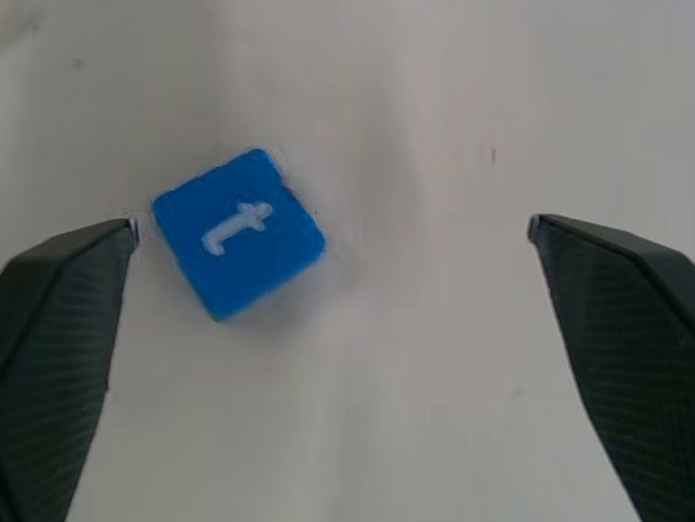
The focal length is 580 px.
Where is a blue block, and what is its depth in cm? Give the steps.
Pixel: (242, 235)
Edges: (205, 175), (274, 288)
Apparent span = √((274 − 205)² + (288 − 175)²) = 132 px
True span ≈ 3.5 cm
Depth = focal length × true span / apparent span = 580 × 3.5 / 132 = 15.4 cm
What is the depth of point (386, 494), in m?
0.145
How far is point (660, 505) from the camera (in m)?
0.069
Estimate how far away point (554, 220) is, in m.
0.099
